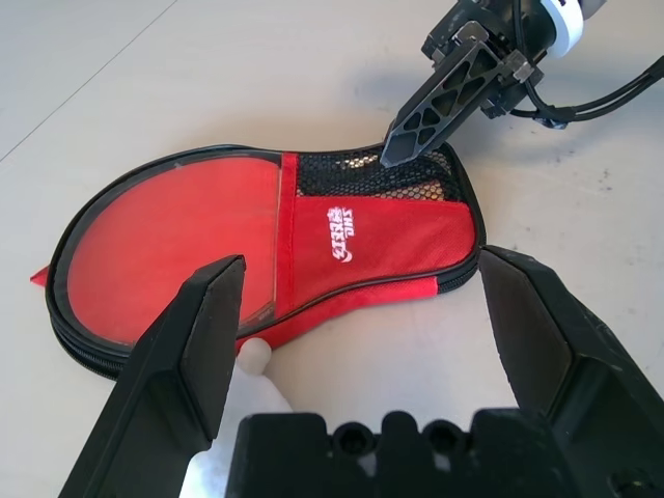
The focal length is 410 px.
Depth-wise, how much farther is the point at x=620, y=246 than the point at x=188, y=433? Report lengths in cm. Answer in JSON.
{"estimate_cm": 16.7}

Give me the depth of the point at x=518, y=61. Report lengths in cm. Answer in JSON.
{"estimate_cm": 22.9}

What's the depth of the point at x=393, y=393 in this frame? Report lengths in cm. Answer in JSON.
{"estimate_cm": 21.1}

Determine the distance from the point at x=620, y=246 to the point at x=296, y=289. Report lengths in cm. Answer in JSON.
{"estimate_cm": 20.2}

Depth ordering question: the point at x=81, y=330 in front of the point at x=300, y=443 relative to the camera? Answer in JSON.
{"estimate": false}

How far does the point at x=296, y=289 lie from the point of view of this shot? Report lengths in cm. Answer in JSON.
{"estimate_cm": 23.7}

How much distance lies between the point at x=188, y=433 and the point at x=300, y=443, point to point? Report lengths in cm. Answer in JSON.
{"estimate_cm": 3.4}

